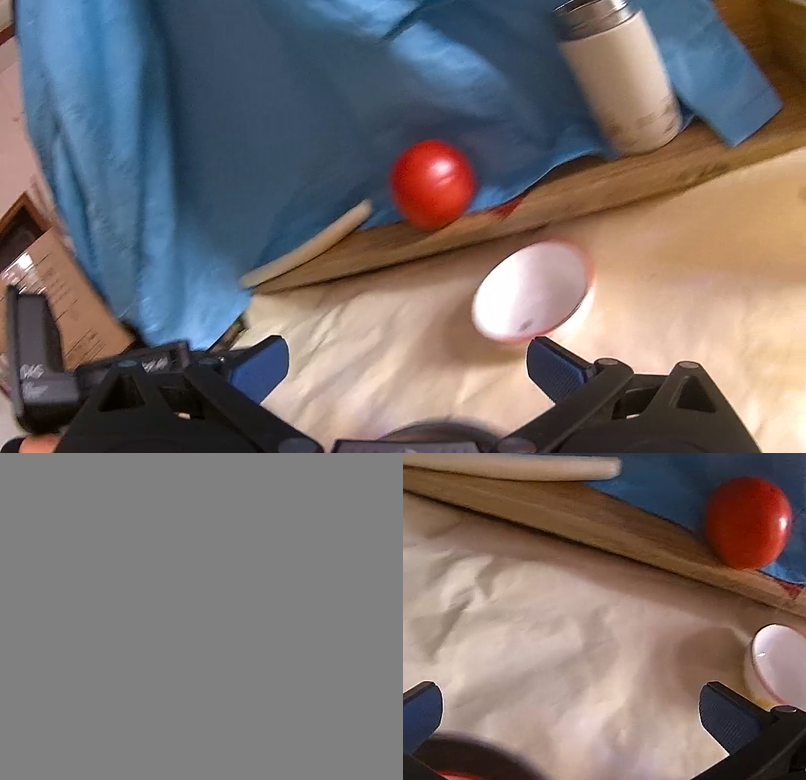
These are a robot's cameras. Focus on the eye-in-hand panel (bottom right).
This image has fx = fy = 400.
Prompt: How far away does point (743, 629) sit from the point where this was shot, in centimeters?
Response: ~34.8 centimeters

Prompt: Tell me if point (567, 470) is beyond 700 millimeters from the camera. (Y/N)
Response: N

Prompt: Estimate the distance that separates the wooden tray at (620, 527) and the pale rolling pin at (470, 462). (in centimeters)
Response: ~12.0 centimeters

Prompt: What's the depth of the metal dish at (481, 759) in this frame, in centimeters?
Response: ~16.8 centimeters

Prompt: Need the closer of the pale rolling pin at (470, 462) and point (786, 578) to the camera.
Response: The pale rolling pin at (470, 462)

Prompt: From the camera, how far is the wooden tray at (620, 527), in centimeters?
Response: ~29.0 centimeters

